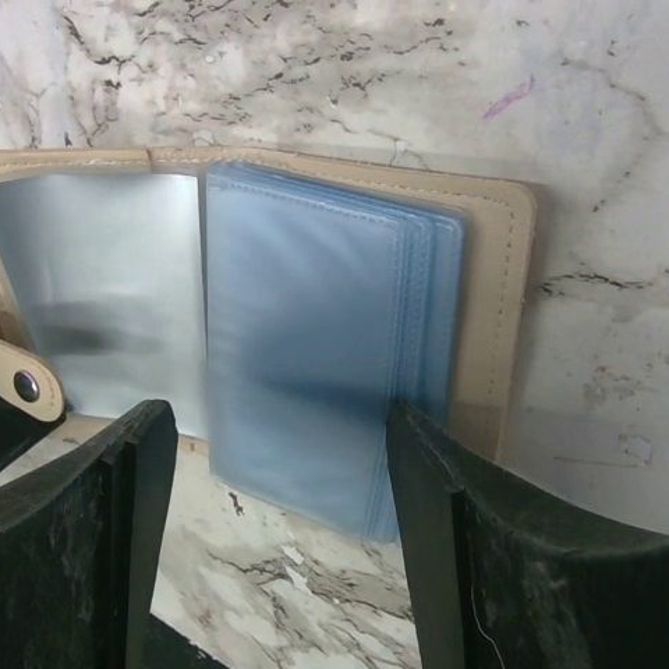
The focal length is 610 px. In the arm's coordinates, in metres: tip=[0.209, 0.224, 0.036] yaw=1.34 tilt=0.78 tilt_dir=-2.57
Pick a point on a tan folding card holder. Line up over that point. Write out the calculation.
Tan folding card holder: pixel (495, 201)
Spot straight below the gripper: (303, 399)
Offset right in the image ~ 0.043 m
Offset up in the image ~ 0.053 m
Image right, in the arm's axes = (cos(yaw), sin(yaw)) = (cos(1.34), sin(1.34)) = (0.229, 0.973)
Image up, in the arm's axes = (-sin(yaw), cos(yaw)) = (-0.973, 0.229)
Move = offset right * image right + offset up * image up = 0.043 * (0.229, 0.973) + 0.053 * (-0.973, 0.229) = (-0.042, 0.054) m
Target = tip + move = (0.209, 0.224) + (-0.042, 0.054) = (0.167, 0.278) m
Length of the move = sqrt((-0.042)**2 + 0.054**2) = 0.068 m
Lined up to begin with (within 0.02 m)? 0.068 >= 0.02, so no
